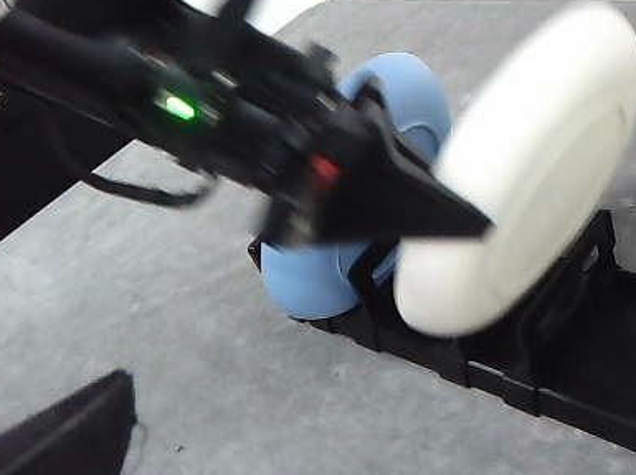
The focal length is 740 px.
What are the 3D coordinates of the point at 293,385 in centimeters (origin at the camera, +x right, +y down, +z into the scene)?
(-1.7, 10.7, 55.0)

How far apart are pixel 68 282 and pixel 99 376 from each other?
17.0cm

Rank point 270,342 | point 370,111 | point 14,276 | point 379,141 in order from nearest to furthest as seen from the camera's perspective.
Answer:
point 379,141 → point 370,111 → point 270,342 → point 14,276

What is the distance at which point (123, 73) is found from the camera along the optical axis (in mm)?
299

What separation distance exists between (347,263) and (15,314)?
439mm

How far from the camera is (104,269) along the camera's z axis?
2.566ft

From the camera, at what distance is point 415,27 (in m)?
0.927

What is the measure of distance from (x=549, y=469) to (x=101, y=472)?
0.360 m

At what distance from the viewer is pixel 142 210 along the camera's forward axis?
844mm

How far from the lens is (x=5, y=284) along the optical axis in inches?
33.03

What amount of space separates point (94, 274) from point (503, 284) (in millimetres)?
530

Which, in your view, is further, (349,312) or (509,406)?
(349,312)

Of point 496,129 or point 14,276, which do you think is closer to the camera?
point 496,129

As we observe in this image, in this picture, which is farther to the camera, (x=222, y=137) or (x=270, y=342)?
(x=270, y=342)

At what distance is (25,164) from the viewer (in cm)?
175.9

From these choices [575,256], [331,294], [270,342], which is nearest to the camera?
[575,256]

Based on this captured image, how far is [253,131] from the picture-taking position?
0.308 m

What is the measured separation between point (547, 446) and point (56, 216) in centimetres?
67.0

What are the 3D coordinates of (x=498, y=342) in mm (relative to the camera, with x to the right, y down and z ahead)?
(119, 69, 486)

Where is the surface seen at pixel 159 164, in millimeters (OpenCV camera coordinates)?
(-188, -88, 914)

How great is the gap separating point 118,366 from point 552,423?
37.3 centimetres

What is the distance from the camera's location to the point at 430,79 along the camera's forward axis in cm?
49.3

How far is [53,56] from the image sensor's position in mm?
297
